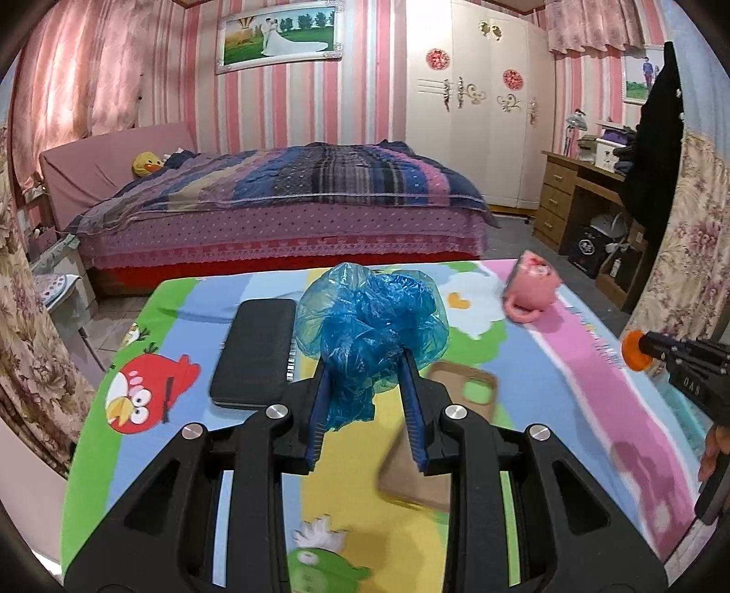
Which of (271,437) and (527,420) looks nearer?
(271,437)

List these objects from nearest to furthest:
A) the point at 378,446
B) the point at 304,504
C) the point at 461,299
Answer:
1. the point at 304,504
2. the point at 378,446
3. the point at 461,299

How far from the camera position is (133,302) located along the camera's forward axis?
3.759ft

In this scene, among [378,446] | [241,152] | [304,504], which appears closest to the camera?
[304,504]

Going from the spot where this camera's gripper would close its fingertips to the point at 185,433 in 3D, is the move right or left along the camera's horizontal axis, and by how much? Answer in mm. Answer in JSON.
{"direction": "left", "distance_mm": 48}

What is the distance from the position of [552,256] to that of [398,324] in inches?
83.26

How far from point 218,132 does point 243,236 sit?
227.2 cm

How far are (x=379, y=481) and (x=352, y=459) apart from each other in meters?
0.030

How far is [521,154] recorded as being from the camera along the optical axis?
2.171 meters

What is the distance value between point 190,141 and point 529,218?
143.30 inches

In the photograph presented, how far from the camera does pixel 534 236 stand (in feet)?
6.690

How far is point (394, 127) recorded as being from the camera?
8.365 ft

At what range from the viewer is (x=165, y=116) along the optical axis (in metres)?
1.884

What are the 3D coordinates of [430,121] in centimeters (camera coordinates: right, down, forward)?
(55.3, -141.8, 201.5)

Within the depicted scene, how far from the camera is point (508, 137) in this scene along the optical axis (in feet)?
6.861

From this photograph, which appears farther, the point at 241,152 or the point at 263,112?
the point at 241,152

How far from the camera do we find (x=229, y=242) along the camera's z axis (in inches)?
40.44

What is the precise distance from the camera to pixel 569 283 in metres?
1.401

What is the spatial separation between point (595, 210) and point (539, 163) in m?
0.959

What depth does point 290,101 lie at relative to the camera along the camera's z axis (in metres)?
2.313

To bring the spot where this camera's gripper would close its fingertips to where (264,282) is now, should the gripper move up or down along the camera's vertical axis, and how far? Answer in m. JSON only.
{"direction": "up", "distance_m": 0.046}

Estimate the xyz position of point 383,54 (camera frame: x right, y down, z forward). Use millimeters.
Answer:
(187, -2382, 2106)

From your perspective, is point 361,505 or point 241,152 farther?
point 241,152

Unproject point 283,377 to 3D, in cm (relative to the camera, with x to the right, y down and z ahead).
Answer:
(-7.8, 8.3, 25.1)

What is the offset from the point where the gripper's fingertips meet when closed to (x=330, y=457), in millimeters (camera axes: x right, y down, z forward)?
(-27, 100, 67)

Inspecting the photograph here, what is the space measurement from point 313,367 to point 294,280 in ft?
0.542

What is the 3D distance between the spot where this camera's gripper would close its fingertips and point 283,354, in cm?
17.0
